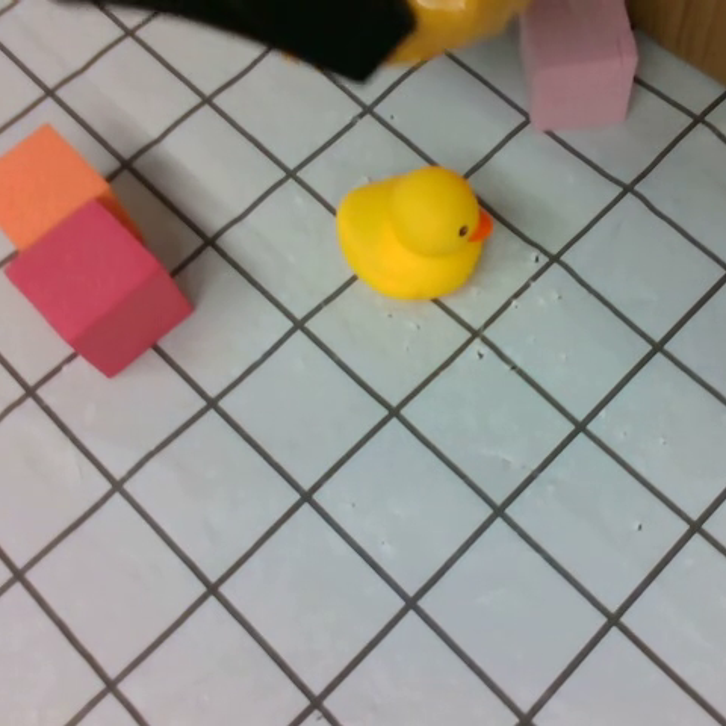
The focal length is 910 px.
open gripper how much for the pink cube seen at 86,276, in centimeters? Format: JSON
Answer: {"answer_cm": 4.7}
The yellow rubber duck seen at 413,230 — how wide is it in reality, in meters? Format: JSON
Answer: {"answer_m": 0.051}
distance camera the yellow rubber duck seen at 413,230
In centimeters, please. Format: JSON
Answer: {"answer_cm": 29.2}
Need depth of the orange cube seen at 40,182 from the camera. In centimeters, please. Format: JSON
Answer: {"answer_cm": 30.2}
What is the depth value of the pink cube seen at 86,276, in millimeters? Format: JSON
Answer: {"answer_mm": 289}
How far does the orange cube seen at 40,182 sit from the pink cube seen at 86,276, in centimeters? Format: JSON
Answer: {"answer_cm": 4.0}
